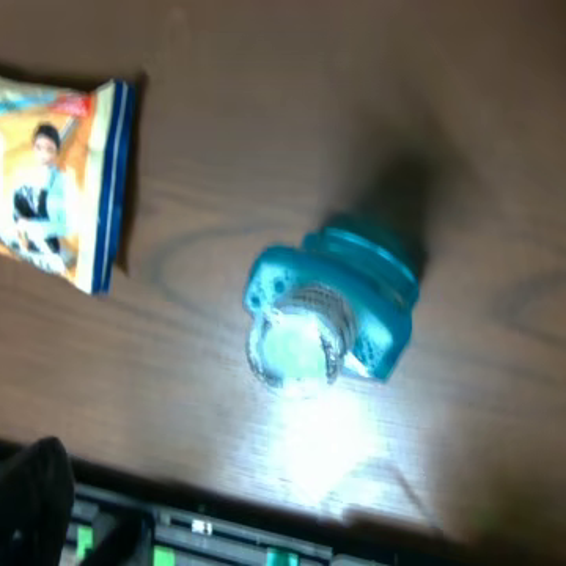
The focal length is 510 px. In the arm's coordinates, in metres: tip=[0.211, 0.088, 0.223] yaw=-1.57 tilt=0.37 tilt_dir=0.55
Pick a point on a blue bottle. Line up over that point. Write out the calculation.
Blue bottle: pixel (334, 288)
Spot straight below the gripper: (367, 343)
Gap right in the image ≈ -0.011 m
Gap up in the image ≈ 0.021 m
Image right, in the arm's axes = (cos(yaw), sin(yaw)) = (cos(-1.57), sin(-1.57)) = (0.001, -1.000)
Image up, in the arm's axes = (-sin(yaw), cos(yaw)) = (1.000, 0.001)
Move = gap right × image right + gap up × image up = -0.011 × (0.001, -1.000) + 0.021 × (1.000, 0.001) = (0.021, 0.011) m
New position = tip + move = (0.211, 0.088) + (0.021, 0.011) = (0.232, 0.099) m
Length of the move = √(0.021² + 0.011²) = 0.024 m
Lined up already (within 0.02 m)? 0.024 ≥ 0.02, so no
